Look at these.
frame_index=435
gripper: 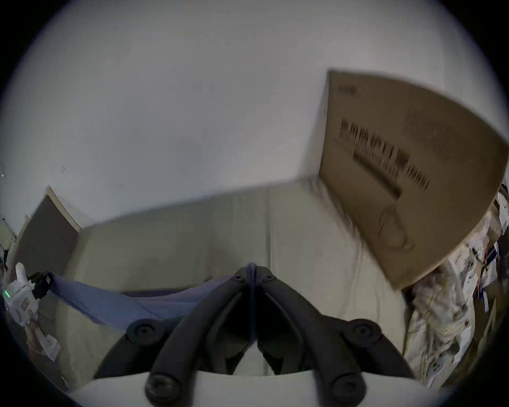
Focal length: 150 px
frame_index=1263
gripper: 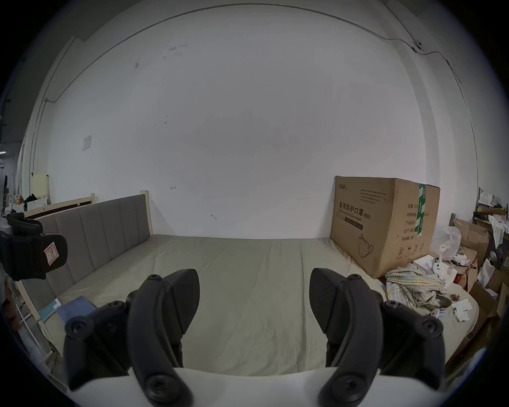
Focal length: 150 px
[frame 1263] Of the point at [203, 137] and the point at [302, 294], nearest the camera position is the point at [302, 294].
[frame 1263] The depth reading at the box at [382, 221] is 22 inches.
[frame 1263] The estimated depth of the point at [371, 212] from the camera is 26 inches.
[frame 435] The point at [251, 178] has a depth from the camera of 26 inches.
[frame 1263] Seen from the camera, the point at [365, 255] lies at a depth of 26 inches.
